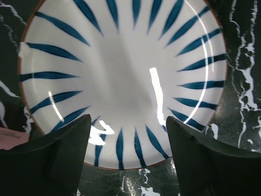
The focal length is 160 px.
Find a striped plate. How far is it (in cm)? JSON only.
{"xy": [122, 73], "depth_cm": 16.4}
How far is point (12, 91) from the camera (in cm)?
15.9
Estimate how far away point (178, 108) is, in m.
0.182
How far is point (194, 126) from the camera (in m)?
0.187
